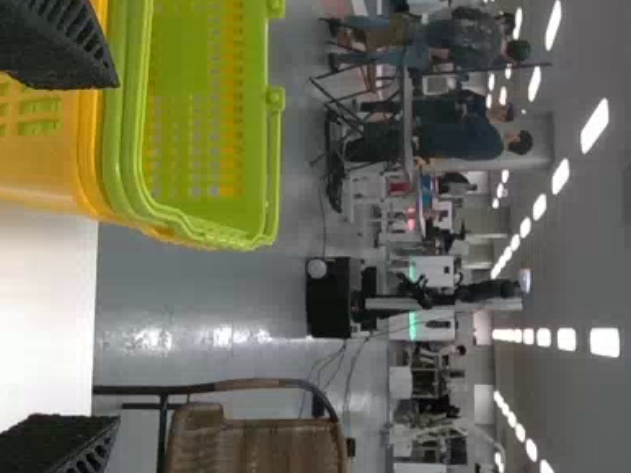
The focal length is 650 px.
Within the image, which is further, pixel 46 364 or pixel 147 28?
pixel 46 364

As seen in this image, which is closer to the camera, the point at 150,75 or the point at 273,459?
the point at 150,75

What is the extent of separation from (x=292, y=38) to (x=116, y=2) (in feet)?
14.211

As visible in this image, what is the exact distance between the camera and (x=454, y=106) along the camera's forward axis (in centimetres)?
584.2

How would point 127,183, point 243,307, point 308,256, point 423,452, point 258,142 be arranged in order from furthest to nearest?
point 423,452, point 308,256, point 243,307, point 258,142, point 127,183

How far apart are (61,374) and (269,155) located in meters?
0.300

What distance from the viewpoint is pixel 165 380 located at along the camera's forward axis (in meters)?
2.415

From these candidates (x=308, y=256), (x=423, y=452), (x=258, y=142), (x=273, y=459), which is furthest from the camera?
(x=423, y=452)

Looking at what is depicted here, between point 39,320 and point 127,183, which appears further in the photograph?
point 39,320

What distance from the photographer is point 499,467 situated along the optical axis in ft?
27.351

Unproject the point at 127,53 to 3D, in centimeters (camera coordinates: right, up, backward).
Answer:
(-9.9, 9.7, -34.5)

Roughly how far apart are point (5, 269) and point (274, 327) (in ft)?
10.863

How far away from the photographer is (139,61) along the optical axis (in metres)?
0.345

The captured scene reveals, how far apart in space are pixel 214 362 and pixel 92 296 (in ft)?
7.438

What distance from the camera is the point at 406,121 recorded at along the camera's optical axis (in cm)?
515.9

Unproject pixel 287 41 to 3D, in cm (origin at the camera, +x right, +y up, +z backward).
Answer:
(-18.3, 132.4, -439.3)

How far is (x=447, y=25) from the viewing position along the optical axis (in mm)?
5312

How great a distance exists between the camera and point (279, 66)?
4.137 m

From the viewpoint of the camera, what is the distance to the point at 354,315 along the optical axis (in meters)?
4.736

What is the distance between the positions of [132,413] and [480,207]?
7.074 meters

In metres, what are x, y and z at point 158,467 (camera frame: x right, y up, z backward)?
(-0.371, -0.550, -1.531)

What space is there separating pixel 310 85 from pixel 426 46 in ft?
3.785

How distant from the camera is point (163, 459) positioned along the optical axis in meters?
1.537
